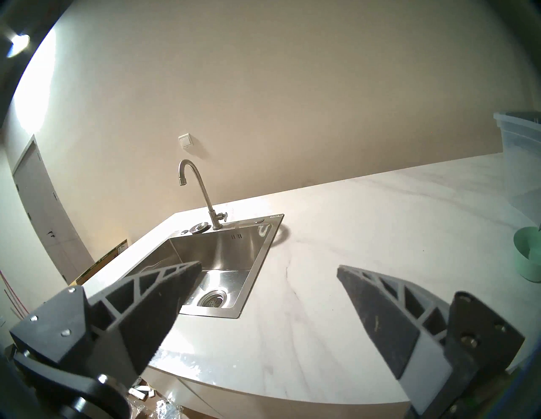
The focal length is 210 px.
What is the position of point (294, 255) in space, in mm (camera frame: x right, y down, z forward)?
(65, 117, 513)

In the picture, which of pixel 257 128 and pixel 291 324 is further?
pixel 257 128

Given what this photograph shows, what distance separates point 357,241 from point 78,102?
82.75 inches

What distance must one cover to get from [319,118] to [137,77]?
1167mm

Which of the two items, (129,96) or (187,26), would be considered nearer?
(187,26)

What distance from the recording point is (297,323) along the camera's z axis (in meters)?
0.331

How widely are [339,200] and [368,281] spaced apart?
67.3 cm

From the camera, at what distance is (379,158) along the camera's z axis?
1.081m

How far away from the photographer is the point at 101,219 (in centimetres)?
174.7

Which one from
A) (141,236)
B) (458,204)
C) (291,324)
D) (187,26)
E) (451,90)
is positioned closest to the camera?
(291,324)

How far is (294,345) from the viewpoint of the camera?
11.68 inches

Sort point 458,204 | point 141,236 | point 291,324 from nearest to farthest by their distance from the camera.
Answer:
point 291,324 < point 458,204 < point 141,236

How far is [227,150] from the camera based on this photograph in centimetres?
123.6

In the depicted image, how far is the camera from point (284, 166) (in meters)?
1.208

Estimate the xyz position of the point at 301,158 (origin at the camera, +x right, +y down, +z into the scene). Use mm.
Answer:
(188, -285, 1170)

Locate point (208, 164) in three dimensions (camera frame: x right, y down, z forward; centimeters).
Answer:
(-38.8, -28.3, 130.0)

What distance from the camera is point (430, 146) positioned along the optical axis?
990 mm

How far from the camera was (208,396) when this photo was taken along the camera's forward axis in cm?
31.5

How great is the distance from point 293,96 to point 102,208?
1850 mm

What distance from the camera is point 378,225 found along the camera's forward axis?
52.0cm

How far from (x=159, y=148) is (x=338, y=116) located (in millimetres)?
1138

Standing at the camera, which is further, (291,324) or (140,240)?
(140,240)

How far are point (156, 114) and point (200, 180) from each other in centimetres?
83.6
